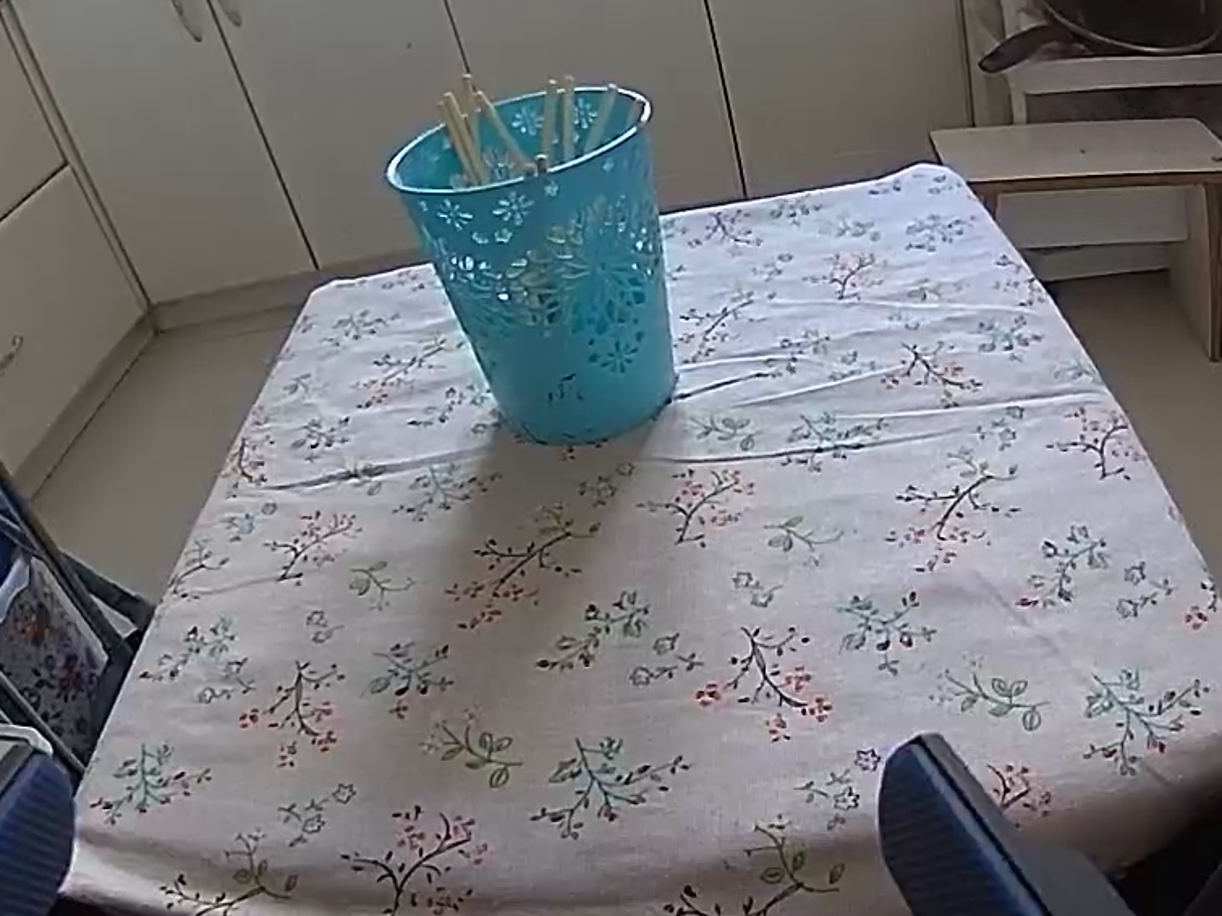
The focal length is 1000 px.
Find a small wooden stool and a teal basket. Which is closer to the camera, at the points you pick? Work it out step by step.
Small wooden stool: pixel (1185, 157), depth ≈ 89.9 cm
Teal basket: pixel (555, 274), depth ≈ 46.5 cm
Comparison: 46.5 < 89.9
Closer to the camera: teal basket
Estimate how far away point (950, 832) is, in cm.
9.4
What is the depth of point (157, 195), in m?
1.671
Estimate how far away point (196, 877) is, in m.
0.374
